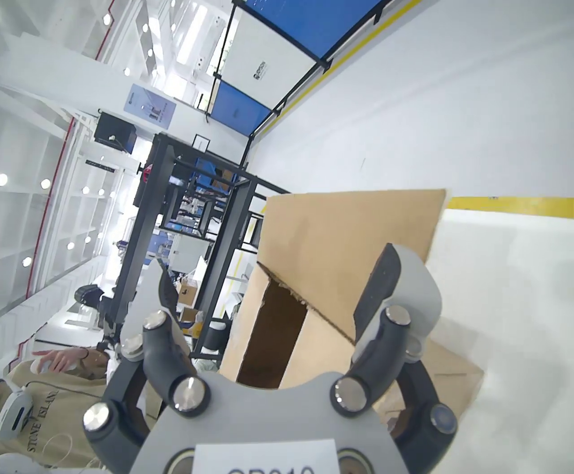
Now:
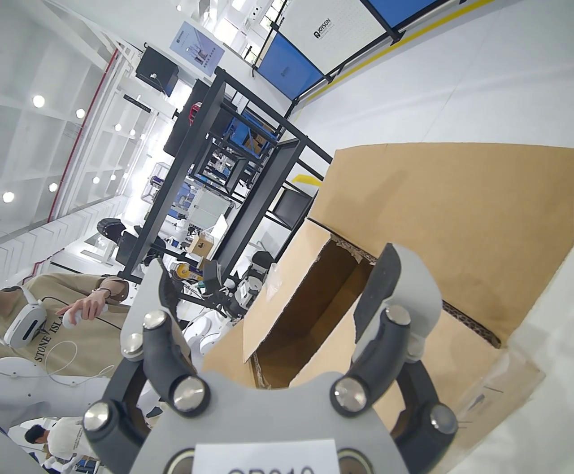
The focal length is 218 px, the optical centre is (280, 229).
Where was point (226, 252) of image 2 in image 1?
[206, 296]
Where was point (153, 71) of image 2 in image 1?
[111, 133]
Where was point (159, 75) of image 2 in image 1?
[118, 136]
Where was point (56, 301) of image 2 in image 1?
[41, 385]
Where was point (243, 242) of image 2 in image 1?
[218, 287]
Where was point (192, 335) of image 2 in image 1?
hidden
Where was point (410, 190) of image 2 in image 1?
[312, 236]
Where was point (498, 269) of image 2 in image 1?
hidden
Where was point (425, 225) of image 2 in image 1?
[323, 267]
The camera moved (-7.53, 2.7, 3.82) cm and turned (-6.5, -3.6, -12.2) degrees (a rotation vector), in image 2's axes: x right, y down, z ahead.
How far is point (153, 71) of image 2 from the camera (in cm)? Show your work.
In image 1: (111, 133)
Lens distortion: too large to triangulate
Depth ≈ 302.6 cm
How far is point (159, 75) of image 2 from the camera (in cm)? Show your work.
In image 1: (118, 136)
Lens distortion: too large to triangulate
Depth ≈ 306.5 cm
